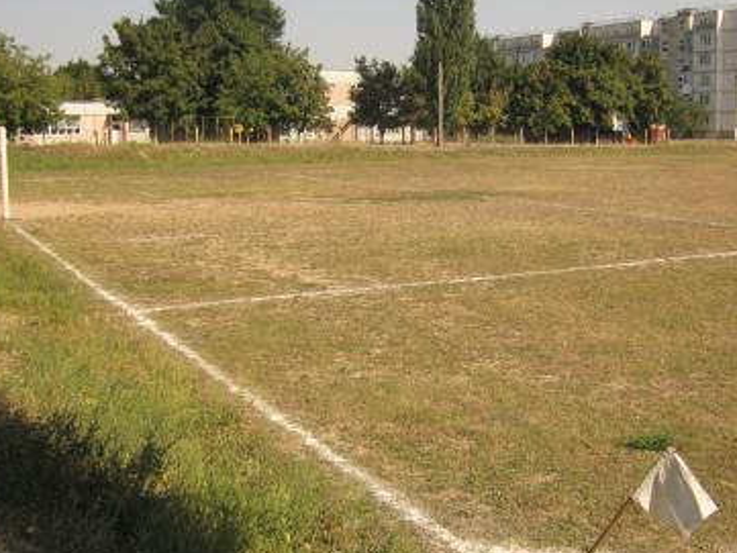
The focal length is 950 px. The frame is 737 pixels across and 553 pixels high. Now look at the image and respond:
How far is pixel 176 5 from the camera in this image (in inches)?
3018

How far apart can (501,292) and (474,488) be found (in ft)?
20.7

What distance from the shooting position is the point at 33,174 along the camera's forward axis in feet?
127

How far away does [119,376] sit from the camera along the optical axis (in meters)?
6.93

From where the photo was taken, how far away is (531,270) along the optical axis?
13.1m

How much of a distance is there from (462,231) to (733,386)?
10859 millimetres

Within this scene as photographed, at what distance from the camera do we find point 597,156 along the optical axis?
2262 inches

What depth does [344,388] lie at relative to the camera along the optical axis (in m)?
7.19

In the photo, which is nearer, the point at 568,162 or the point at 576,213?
the point at 576,213

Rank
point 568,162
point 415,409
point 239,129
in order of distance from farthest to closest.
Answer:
point 239,129 → point 568,162 → point 415,409

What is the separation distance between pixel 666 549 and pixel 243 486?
2.03 m

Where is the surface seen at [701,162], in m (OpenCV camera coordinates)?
(17.65, -6.06, 48.77)

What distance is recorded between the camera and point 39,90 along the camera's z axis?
49248 millimetres

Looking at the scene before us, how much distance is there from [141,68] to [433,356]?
59.1 metres

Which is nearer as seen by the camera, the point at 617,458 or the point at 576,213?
the point at 617,458

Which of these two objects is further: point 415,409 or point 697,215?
point 697,215

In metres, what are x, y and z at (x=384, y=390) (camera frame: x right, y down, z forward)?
(0.13, 0.85, 7.12)

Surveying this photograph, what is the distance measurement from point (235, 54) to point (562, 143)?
2573 centimetres

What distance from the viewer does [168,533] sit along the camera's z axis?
144 inches

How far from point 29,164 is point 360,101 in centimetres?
3639

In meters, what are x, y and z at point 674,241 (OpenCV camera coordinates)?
(5.30, -0.60, 16.01)

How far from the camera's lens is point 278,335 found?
9.06 m

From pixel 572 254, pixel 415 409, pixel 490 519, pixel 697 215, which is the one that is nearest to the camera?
pixel 490 519
